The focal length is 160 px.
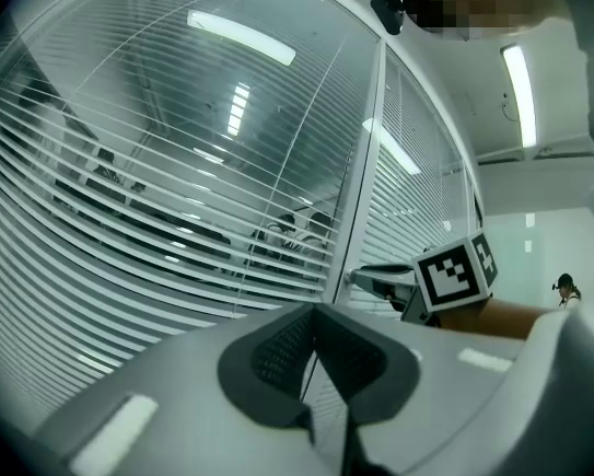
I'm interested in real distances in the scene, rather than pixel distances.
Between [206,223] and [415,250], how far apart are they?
52.8 centimetres

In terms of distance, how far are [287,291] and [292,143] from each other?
24.5 cm

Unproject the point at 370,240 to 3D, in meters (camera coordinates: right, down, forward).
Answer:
(0.159, 0.006, 0.338)

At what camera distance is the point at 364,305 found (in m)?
0.330

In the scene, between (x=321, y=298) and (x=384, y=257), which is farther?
(x=384, y=257)

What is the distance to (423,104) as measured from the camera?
52.8 cm

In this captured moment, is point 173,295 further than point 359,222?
No

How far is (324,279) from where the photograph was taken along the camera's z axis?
287 mm

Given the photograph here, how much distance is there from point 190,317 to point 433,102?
4.090ft

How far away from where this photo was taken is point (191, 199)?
200mm

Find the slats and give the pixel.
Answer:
[129, 219]

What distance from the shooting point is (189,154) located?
19.6cm

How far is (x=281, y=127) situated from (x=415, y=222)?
1.474 ft

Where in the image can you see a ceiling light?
(517,78)

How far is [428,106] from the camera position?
552 mm

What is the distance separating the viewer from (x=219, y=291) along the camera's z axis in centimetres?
22.1

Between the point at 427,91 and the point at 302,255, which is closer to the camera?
the point at 302,255

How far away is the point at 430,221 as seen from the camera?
47.4 cm

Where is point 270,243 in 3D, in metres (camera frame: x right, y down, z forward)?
(-0.040, 0.008, 0.252)
